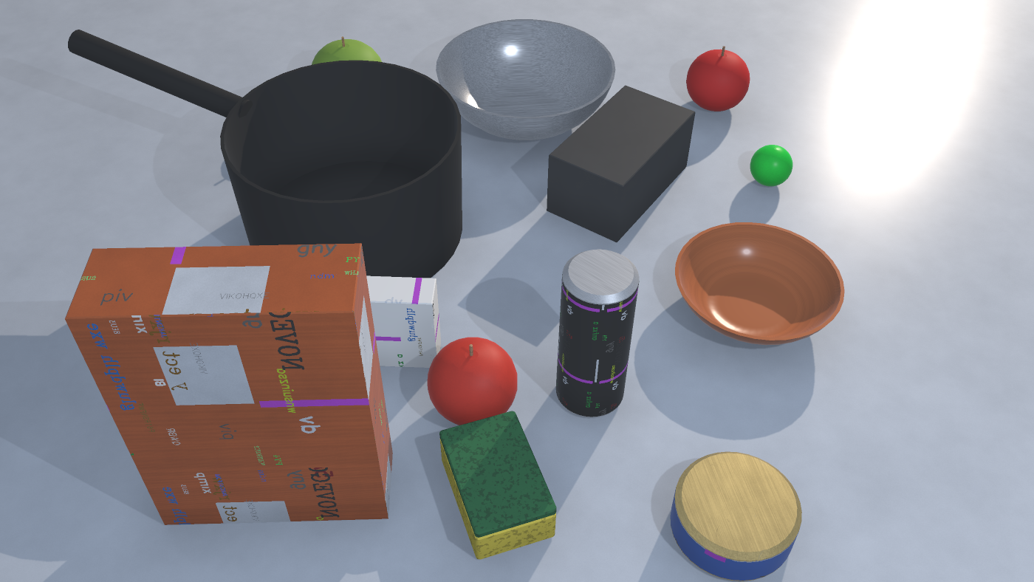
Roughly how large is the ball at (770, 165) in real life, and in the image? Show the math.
Real size ≈ 3.9 cm
Opposite edges: (750, 165), (792, 165)
Size in pixels = 792 - 750 = 42 px
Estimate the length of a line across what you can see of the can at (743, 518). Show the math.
Real size ≈ 8.3 cm
Opposite edges: (674, 493), (795, 538)
Size in pixels = sqrt((795 - 674)^2 + (538 - 493)^2) = 129 px
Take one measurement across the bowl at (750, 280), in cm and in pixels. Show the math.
Real size ≈ 13.8 cm
Opposite edges: (678, 257), (839, 310)
Size in pixels = sqrt((839 - 678)^2 + (310 - 257)^2) = 169 px
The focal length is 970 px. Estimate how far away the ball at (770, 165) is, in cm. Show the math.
Depth = focal length * real size / size in pixels = 970 * 3.9 / 42 = 90.1 cm
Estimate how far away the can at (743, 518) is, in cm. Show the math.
Depth = focal length * real size / size in pixels = 970 * 8.3 / 129 = 62.4 cm
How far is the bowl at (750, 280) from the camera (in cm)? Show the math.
Depth = focal length * real size / size in pixels = 970 * 13.8 / 169 = 79.2 cm
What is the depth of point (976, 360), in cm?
78.7
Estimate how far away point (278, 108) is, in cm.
87.9
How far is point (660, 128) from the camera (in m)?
0.892
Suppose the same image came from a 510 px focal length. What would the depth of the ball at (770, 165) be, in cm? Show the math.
Depth = focal length * real size / size in pixels = 510 * 3.9 / 42 = 47.4 cm
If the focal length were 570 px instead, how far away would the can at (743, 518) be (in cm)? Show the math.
Depth = focal length * real size / size in pixels = 570 * 8.3 / 129 = 36.7 cm
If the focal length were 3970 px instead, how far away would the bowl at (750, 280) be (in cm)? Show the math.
Depth = focal length * real size / size in pixels = 3970 * 13.8 / 169 = 324.2 cm
